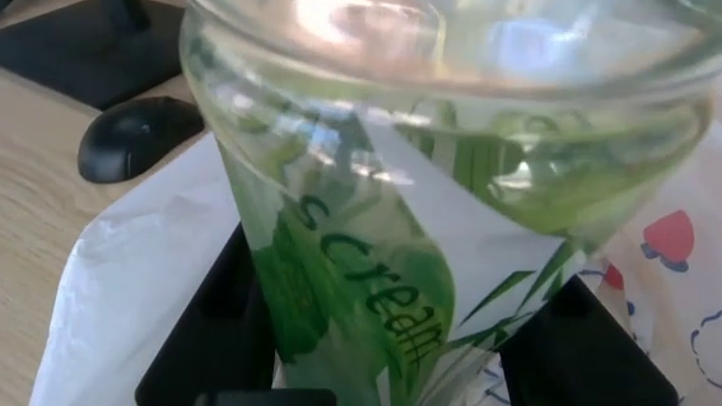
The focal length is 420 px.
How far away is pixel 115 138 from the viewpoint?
26.7 cm

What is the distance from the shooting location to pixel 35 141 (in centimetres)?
31.0

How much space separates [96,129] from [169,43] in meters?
0.168

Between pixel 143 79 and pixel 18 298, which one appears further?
pixel 143 79

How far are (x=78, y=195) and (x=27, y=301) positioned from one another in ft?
0.273

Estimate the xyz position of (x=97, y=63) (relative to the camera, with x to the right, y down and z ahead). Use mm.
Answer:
(-244, -130, 380)

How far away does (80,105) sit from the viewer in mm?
345

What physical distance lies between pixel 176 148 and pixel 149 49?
0.541ft

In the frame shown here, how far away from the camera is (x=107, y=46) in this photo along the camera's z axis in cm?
40.0

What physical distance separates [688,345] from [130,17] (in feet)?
1.594

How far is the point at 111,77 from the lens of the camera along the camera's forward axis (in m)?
0.360

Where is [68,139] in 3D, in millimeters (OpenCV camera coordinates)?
(-225, -49, 314)

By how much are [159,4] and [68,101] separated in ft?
0.615

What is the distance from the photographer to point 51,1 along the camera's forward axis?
1.672 feet

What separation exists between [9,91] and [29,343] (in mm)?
283

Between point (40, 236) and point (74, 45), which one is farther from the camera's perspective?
point (74, 45)

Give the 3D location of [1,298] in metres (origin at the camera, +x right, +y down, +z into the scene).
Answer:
(-0.189, 0.050, 0.212)

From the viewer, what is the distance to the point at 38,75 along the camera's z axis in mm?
370

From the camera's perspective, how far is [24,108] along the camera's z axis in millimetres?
343

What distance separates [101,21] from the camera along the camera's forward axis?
1.450 ft
